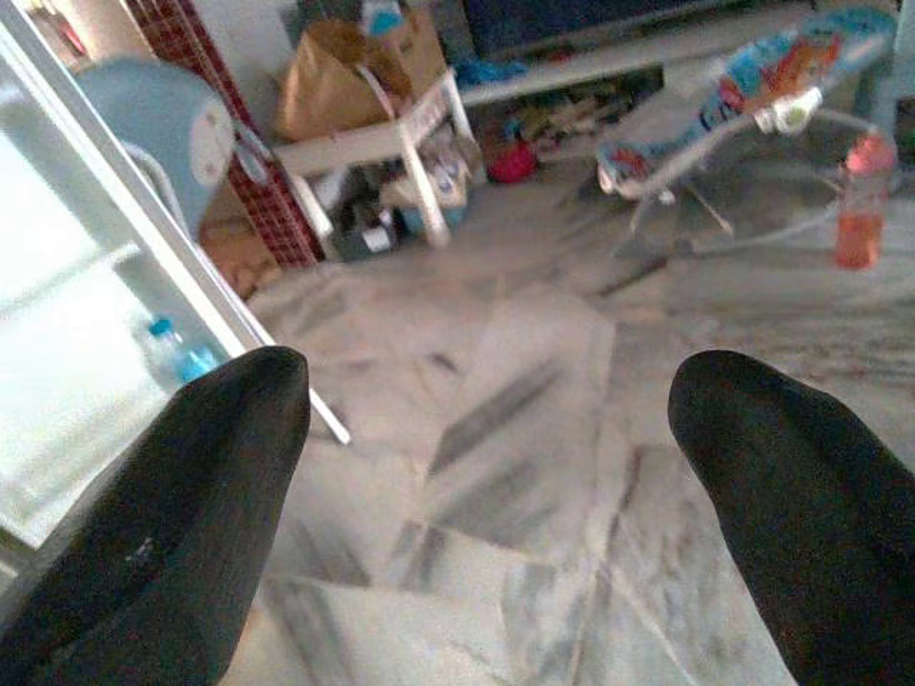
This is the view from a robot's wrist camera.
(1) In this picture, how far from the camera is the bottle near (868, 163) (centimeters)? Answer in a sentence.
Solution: Along the camera's viewing axis, the bottle near (868, 163) is 105.4 cm out.
